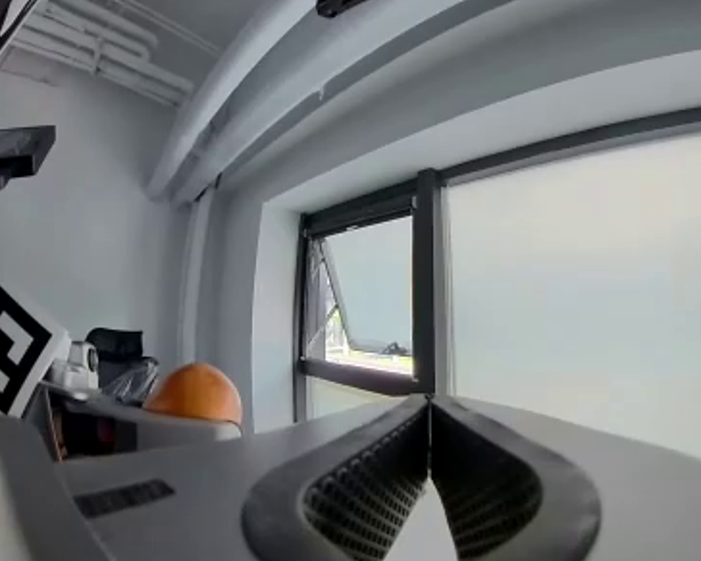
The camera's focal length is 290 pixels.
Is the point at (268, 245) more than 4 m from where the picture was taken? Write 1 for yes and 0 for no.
0
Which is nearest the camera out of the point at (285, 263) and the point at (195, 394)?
That would be the point at (195, 394).
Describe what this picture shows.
A dark gripper with textured inner surfaces is seen in a pale room with a dark-framed window, pipes overhead, and a rounded orange object and a black chair off to the left.
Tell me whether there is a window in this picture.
Yes, there is a dark-framed window in the picture.
